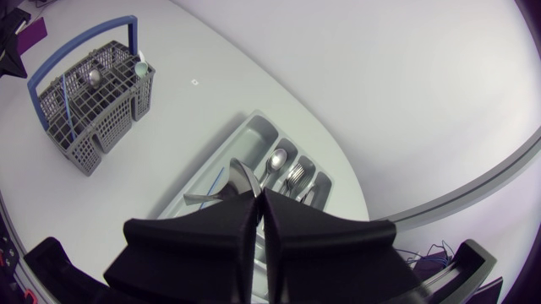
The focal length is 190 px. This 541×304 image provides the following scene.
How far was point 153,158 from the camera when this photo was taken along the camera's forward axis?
341mm

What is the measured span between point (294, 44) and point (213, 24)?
0.340 meters

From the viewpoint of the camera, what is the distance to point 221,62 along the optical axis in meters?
0.569

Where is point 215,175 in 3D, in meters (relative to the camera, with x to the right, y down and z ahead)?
(-0.099, 0.069, 0.394)

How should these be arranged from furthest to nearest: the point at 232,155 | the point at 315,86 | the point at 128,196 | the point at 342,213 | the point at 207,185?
the point at 315,86 > the point at 342,213 > the point at 232,155 > the point at 207,185 > the point at 128,196

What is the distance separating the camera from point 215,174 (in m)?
0.395

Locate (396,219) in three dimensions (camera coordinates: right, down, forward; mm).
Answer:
(469, 269, 512)

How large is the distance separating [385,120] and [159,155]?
0.679m

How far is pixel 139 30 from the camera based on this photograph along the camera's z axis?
1.498ft

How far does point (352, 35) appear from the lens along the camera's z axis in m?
0.460

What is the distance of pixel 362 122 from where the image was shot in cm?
62.1

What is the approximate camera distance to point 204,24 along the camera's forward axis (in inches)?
24.86

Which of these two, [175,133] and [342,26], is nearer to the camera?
[175,133]

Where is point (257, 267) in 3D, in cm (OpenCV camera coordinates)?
(-1.0, 24.6, 32.1)

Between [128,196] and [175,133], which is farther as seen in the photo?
[175,133]

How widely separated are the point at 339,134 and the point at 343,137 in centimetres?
2.0

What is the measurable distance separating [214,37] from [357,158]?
0.730m

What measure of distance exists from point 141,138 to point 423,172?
95.8cm

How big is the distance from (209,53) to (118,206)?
51.2cm

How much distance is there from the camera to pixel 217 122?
0.461 metres

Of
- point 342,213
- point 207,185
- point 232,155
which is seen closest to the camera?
point 207,185

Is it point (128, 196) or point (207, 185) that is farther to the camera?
point (207, 185)

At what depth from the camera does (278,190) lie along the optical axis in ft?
1.406
